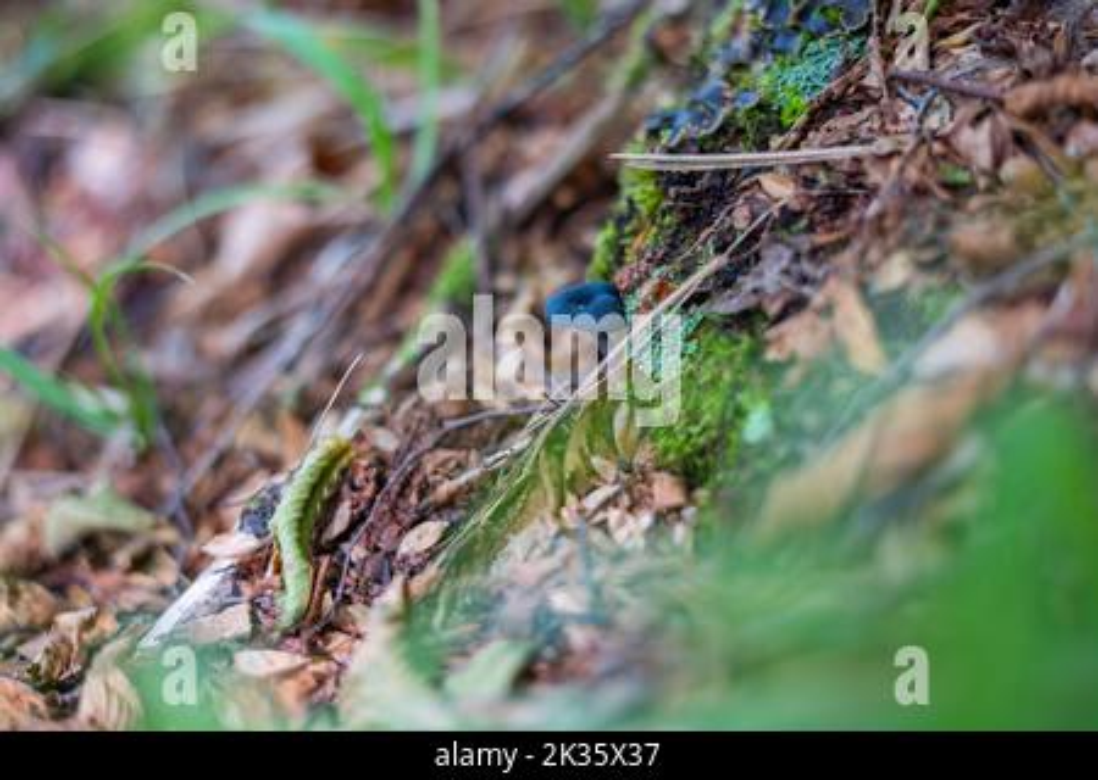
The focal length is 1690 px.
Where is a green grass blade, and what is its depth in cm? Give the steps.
Location: (340, 81)
Edge pixels: (272, 10), (396, 179)
Size in the image = √((396 - 272)² + (179 - 10)²) = 210 px
Physical size ≈ 4.8 cm
Distance from the camera = focal length · physical size / size in the image = 1690 · 4.8 / 210 = 38.6 cm
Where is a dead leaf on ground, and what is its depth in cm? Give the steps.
Location: (91, 517)
Edge pixels: (45, 527), (154, 515)
Size in the image = √((154 - 45)² + (527 - 515)²) = 110 px
Physical size ≈ 2.3 cm
Distance from the camera = focal length · physical size / size in the image = 1690 · 2.3 / 110 = 35.3 cm
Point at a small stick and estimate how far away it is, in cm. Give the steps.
Location: (742, 159)
Edge pixels: (611, 157), (882, 149)
Size in the image = √((882 - 611)² + (157 - 149)²) = 271 px
Physical size ≈ 5.0 cm
Distance from the camera = focal length · physical size / size in the image = 1690 · 5.0 / 271 = 31.2 cm
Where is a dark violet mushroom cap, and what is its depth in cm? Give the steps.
Location: (584, 303)
Edge pixels: (545, 308), (620, 298)
Size in the image = √((620 - 545)² + (308 - 298)²) = 76 px
Physical size ≈ 1.4 cm
Distance from the camera = focal length · physical size / size in the image = 1690 · 1.4 / 76 = 31.1 cm
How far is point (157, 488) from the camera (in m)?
0.38
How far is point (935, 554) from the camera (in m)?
0.24
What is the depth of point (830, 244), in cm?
27.9
